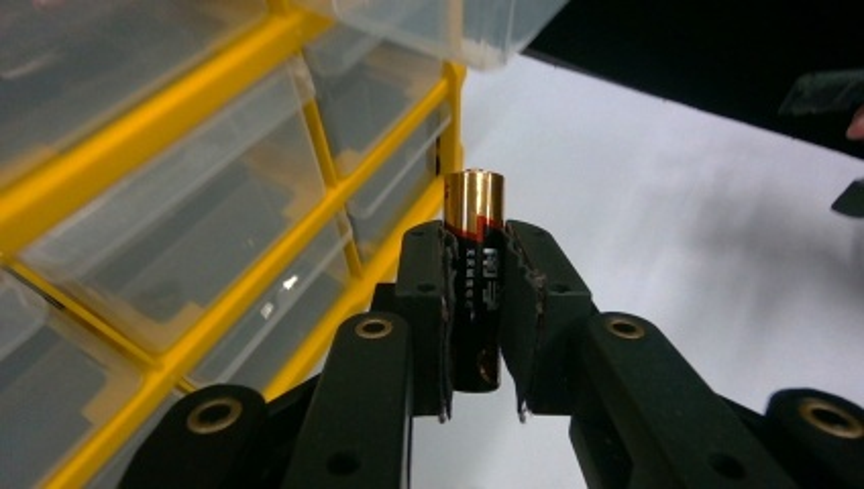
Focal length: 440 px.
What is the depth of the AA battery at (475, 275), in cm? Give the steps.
Physical size ≈ 4.6 cm
Edges: (472, 169), (480, 389)
Size in the image = √((480 - 472)² + (389 - 169)²) = 220 px
Depth = focal length × physical size / size in the image = 440 × 4.6 / 220 = 9.2 cm
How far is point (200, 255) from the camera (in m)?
0.186
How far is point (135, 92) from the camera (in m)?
0.137
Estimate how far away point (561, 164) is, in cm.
42.3
